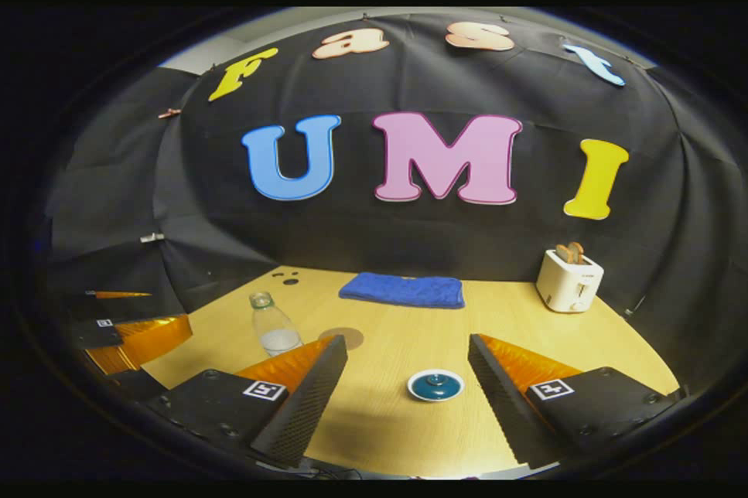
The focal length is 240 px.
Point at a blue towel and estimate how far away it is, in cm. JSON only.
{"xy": [432, 291], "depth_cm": 67.7}
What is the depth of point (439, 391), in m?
0.313
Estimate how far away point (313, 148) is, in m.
0.513
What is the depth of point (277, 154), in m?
0.525
